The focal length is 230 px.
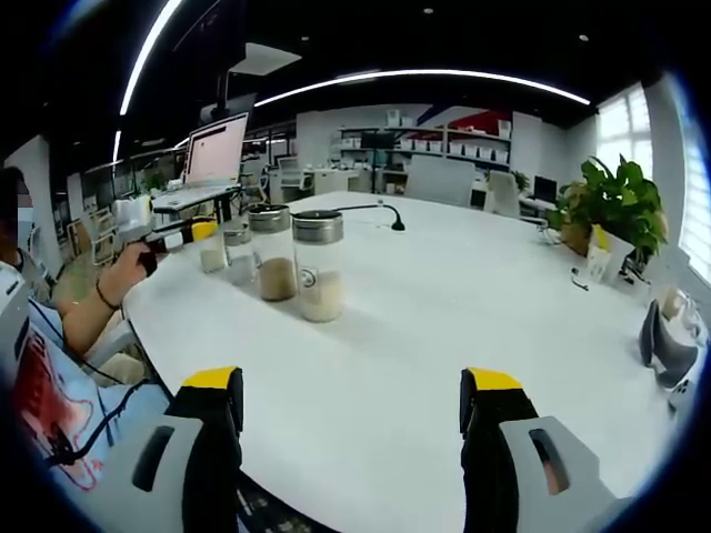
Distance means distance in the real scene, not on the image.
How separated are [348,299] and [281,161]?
4.077 m

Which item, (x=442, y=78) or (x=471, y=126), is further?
(x=471, y=126)

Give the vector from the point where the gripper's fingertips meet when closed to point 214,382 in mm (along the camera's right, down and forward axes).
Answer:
(-72, -3, -47)

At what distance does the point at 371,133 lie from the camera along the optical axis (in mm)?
3693

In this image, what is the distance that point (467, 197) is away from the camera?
1.290 metres

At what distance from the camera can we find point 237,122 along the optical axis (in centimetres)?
60.1

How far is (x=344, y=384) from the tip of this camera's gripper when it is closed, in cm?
8.8

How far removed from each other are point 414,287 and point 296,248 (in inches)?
7.86

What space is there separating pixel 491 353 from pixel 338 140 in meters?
6.032

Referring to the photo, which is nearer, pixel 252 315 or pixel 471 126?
pixel 252 315

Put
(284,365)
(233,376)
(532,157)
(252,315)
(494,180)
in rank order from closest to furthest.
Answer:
(233,376), (284,365), (252,315), (494,180), (532,157)

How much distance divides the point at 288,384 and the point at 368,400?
2.92 inches

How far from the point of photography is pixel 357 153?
5.247 m

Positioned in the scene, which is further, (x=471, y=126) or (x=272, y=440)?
(x=471, y=126)

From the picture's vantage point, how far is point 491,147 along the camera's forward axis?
3813 mm

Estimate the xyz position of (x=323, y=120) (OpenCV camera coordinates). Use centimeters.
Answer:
(-75.1, -374.1, 521.1)

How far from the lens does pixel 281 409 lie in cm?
16.5

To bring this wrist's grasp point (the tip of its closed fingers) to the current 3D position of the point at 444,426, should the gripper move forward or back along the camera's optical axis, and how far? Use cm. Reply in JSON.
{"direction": "forward", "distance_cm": 2.0}

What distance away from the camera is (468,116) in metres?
3.897

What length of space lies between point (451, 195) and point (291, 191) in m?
3.153

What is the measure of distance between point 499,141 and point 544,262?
486.3cm

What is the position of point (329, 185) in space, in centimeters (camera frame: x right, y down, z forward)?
(-37.9, -127.6, 363.1)

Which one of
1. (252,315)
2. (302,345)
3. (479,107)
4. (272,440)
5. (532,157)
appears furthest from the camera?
(479,107)

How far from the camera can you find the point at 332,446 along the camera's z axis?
136 mm

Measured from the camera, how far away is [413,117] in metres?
4.486

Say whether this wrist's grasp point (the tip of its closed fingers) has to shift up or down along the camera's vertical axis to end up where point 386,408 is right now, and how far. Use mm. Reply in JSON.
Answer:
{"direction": "down", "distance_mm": 66}

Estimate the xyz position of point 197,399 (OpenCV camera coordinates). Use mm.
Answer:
(-62, 54, 67)
